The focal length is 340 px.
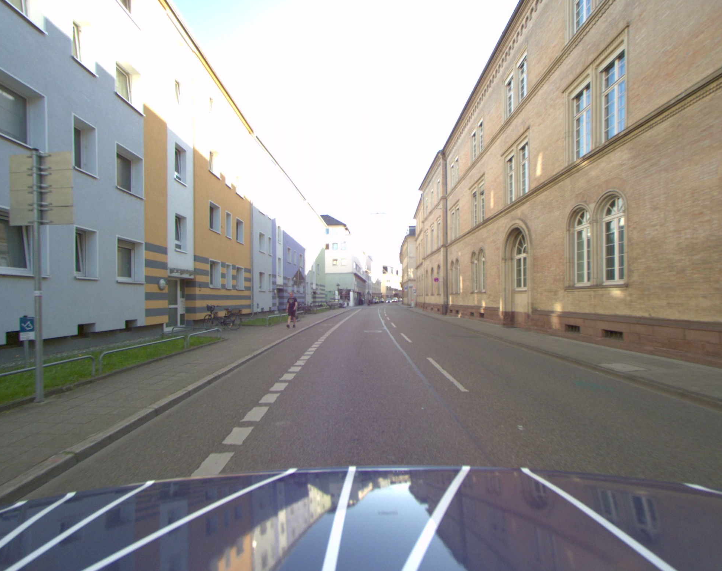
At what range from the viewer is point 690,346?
7.43 metres

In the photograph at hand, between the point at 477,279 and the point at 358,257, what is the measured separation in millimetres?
51932

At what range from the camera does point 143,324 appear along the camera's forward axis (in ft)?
35.3

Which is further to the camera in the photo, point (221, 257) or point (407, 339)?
point (221, 257)

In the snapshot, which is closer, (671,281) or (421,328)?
(671,281)

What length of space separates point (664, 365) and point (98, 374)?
12.0 metres

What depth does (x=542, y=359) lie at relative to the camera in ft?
31.5

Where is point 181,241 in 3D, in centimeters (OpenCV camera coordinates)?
(-739, -178, 1362)

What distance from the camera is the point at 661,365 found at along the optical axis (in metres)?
7.87

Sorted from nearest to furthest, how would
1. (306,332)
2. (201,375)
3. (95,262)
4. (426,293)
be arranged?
(201,375)
(95,262)
(306,332)
(426,293)

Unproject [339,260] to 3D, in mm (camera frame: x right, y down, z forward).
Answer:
(-4399, -4596, 64030)

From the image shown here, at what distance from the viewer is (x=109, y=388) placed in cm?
582

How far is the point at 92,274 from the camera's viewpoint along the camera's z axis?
29.1 ft

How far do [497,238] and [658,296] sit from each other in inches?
407

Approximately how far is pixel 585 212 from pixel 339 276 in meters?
54.0

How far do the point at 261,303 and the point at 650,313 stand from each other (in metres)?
20.2

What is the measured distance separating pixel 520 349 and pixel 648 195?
526cm

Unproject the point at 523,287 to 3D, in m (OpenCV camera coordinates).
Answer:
(7.74, 0.10, 16.32)

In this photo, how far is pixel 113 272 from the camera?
955 centimetres

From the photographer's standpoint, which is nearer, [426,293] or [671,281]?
[671,281]

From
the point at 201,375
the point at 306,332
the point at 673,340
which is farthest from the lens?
the point at 306,332

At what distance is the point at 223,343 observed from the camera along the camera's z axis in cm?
1118

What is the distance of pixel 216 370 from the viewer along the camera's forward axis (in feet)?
24.7
